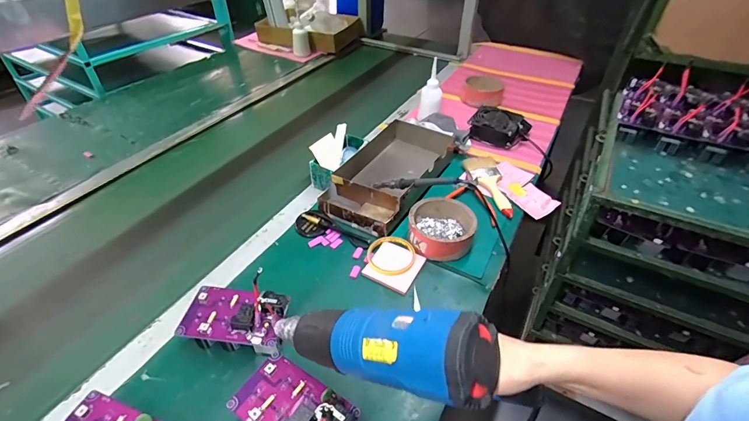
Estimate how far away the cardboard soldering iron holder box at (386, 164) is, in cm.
84.2
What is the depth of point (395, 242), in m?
0.683
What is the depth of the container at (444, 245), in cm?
71.7
